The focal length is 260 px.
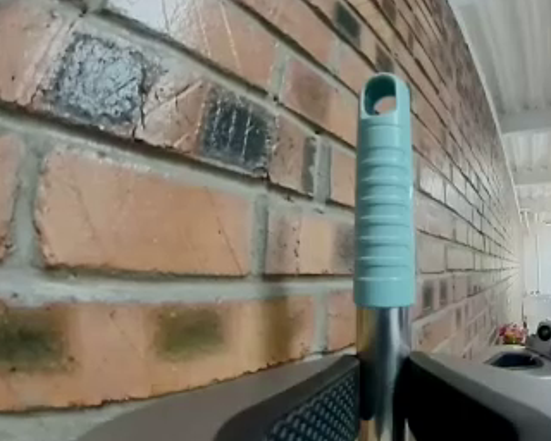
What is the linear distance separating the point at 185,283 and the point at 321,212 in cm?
10.8

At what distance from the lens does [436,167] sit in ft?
1.22

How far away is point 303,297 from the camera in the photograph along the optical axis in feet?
0.60

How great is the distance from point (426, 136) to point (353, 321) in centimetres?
31.3

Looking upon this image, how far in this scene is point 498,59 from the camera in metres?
1.16

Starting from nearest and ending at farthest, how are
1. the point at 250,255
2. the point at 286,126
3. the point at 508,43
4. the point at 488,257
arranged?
the point at 250,255, the point at 286,126, the point at 488,257, the point at 508,43

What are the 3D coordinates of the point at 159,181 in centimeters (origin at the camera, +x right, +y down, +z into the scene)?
(-5.8, -1.9, 13.4)

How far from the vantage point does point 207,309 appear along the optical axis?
143mm

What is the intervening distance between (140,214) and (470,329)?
0.68m

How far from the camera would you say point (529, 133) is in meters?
1.50

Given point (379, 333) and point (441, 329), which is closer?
point (379, 333)

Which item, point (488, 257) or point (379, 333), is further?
point (488, 257)

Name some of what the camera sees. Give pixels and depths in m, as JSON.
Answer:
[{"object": "teal grip", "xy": [383, 202], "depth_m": 0.090}, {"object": "pole", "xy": [379, 391], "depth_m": 0.084}]

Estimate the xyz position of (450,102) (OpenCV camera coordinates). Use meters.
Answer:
(0.374, -0.283, 0.469)

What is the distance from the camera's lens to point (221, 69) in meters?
0.15

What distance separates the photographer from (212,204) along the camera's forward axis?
5.92 inches

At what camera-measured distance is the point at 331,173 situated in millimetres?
210

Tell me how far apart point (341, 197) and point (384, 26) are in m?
0.28
